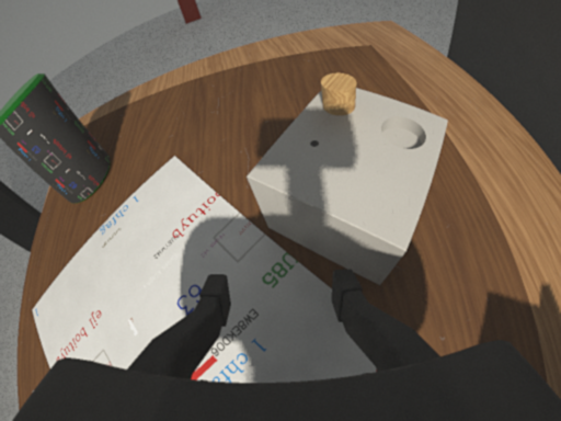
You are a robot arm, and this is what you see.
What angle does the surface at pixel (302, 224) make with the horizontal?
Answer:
90°.
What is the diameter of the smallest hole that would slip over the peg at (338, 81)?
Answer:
0.7 inches.
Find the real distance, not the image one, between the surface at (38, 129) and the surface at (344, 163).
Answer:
8.8 inches.
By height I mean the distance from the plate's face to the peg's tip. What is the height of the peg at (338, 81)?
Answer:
0.6 inches.
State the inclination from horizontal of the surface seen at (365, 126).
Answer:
0°.
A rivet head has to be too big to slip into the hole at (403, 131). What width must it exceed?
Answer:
1.0 inches.
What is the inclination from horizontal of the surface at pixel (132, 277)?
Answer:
0°.
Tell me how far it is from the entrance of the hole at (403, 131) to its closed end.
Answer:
0.3 inches.
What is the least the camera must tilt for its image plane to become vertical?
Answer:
58°.
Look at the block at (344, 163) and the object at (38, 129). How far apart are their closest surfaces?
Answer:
6.9 inches.
